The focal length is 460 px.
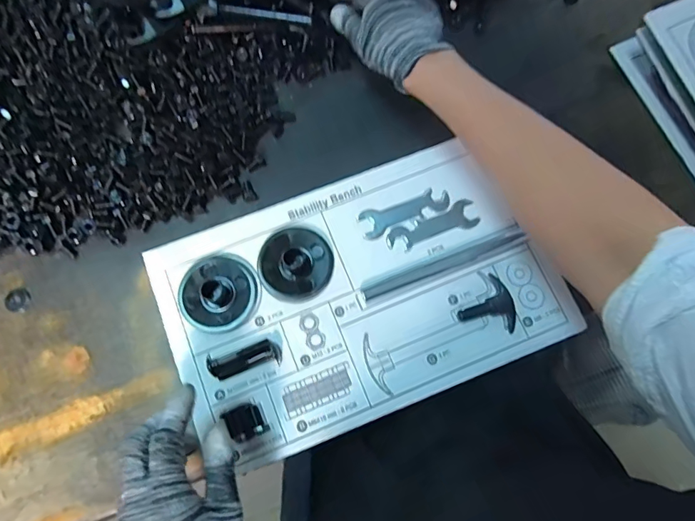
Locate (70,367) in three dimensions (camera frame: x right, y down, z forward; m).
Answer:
(-0.259, 0.100, 0.431)

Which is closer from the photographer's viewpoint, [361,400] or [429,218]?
[361,400]

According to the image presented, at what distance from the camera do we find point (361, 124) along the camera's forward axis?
50.2 centimetres

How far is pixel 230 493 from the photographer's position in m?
0.319

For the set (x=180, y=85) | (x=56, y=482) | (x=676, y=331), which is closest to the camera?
(x=676, y=331)

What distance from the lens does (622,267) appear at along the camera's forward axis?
0.318 meters

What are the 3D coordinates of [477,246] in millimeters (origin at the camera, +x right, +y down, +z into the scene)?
(130, -14, 461)

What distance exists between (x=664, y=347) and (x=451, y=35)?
40.6cm

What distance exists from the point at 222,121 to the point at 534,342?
376mm

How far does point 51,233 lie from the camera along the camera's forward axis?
1.485 feet

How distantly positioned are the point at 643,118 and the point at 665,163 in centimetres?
5.4

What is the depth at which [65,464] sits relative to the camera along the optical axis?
0.410 meters

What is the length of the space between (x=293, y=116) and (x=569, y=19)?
333 millimetres

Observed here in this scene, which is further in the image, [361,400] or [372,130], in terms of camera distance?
[372,130]

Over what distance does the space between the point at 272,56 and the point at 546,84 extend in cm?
30.5

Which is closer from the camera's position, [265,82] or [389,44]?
[389,44]

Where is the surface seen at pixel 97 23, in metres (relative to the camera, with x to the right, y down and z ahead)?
(-0.242, -0.229, 0.446)

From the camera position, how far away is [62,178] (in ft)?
1.479

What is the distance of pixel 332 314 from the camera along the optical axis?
443mm

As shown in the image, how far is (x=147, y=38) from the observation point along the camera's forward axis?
453mm

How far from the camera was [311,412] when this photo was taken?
0.422 m

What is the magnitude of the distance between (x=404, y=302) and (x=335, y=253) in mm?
82

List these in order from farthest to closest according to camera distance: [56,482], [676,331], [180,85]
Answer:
[180,85] → [56,482] → [676,331]
